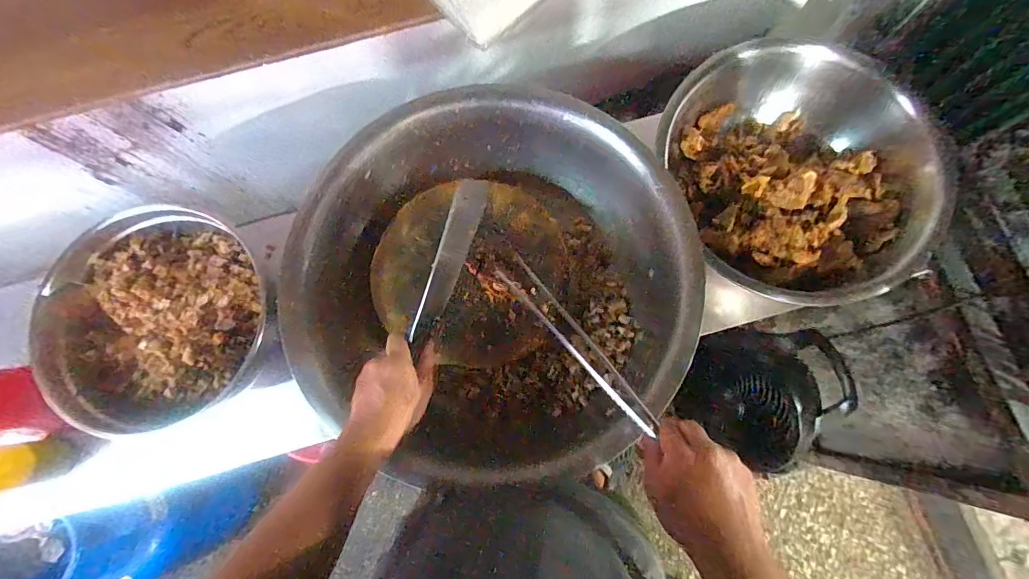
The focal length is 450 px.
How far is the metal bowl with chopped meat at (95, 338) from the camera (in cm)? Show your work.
Edges: (29, 319), (268, 319)
Physical size: about 34.2 cm
Size in the image = 268 - 29 = 239 px
Distance from the camera = focal length * physical size / size in the image = 450 * 34.2 / 239 = 64.4 cm
